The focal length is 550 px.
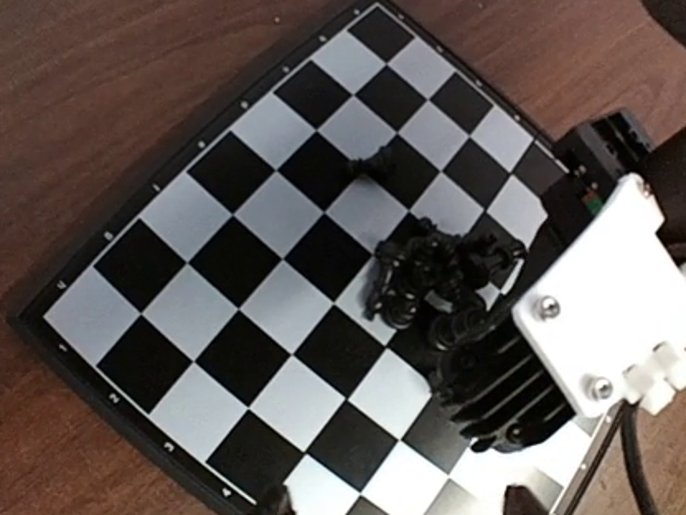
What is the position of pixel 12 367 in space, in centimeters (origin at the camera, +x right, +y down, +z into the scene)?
(-15.7, 5.3, 23.1)

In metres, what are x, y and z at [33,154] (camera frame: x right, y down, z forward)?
(-0.162, -0.051, 0.257)

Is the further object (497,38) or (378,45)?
(497,38)

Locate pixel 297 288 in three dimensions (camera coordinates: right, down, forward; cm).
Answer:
(-2.1, 1.4, 25.9)

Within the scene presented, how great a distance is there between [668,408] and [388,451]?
0.667ft

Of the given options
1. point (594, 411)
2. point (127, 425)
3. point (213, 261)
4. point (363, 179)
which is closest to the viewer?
point (594, 411)

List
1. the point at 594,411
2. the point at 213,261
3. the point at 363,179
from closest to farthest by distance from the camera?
the point at 594,411 < the point at 213,261 < the point at 363,179

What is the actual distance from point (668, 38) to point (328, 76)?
1.120ft

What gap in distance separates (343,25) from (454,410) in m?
0.239

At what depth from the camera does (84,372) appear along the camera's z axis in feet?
0.739

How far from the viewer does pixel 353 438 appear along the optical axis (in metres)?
0.247

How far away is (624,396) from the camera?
0.130 metres

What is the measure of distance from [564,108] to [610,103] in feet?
0.160

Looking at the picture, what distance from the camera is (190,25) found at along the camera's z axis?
0.297 m

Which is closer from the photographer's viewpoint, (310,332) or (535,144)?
(310,332)

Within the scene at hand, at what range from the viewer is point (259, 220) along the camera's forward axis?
0.860 feet

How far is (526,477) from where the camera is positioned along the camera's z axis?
0.861ft

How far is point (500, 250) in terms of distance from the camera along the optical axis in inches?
10.98

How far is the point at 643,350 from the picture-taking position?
13.4cm

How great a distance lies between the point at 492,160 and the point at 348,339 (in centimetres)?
13.3

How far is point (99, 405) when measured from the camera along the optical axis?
224 millimetres

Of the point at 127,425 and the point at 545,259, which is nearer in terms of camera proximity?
the point at 545,259

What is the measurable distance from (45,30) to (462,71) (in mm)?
251
